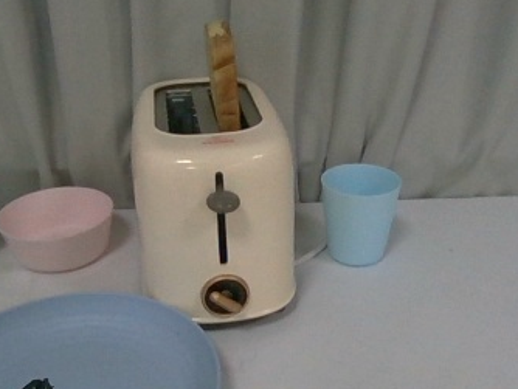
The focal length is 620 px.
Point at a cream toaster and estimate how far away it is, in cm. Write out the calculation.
Location: (216, 199)
Edges: (136, 202), (294, 200)
Apparent size = sqrt((294 - 136)^2 + (202 - 200)^2) = 158 px
Actual size ≈ 12.7 cm
Depth = focal length * actual size / apparent size = 620 * 12.7 / 158 = 49.8 cm
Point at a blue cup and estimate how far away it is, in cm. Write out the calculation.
Location: (374, 186)
Edges: (361, 165), (361, 265)
Apparent size = 265 - 165 = 100 px
Actual size ≈ 10.4 cm
Depth = focal length * actual size / apparent size = 620 * 10.4 / 100 = 64.5 cm
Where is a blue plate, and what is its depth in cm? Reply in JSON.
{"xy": [129, 364], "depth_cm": 49.3}
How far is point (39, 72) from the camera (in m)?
0.627
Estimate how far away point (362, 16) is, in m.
0.591
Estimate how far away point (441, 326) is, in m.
0.536
